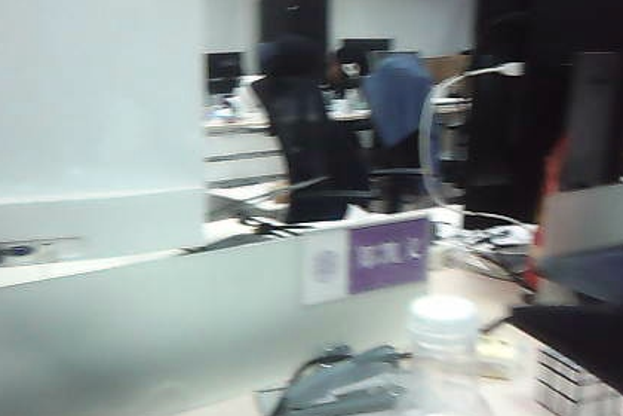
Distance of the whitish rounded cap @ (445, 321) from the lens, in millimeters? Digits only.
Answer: 401
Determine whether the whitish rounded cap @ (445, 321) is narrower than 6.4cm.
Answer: yes
